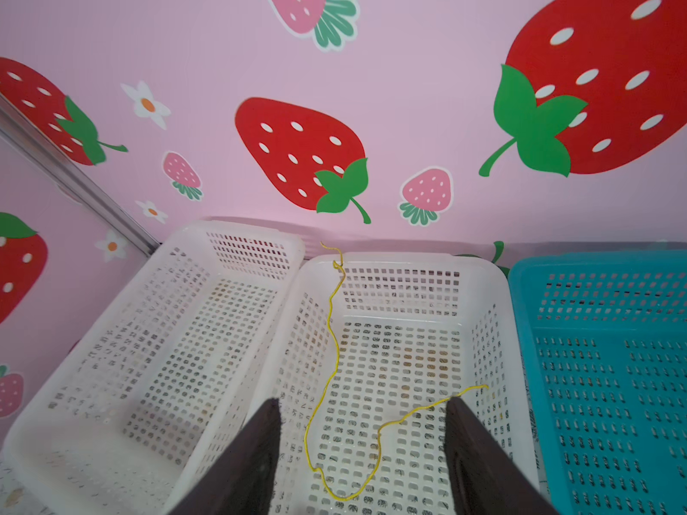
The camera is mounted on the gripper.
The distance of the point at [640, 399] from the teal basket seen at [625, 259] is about 15.1 centimeters.
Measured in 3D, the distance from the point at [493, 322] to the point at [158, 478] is 44.4 centimeters.
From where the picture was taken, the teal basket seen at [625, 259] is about 29.6 centimeters away.
